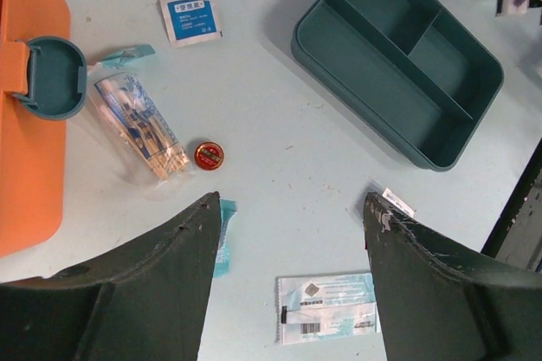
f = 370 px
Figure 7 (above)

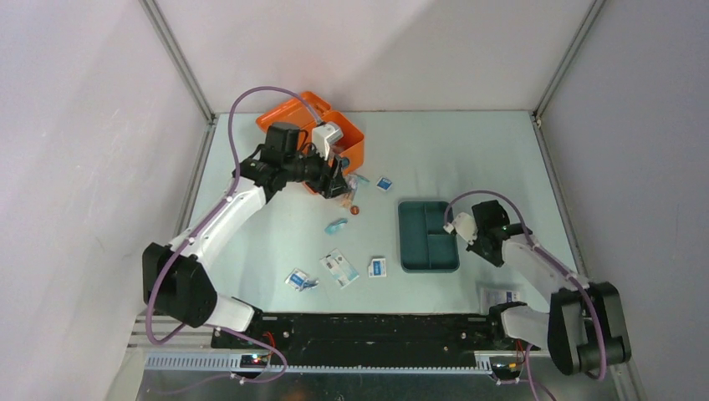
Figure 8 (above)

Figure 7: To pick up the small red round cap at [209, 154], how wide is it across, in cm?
around 2.7 cm
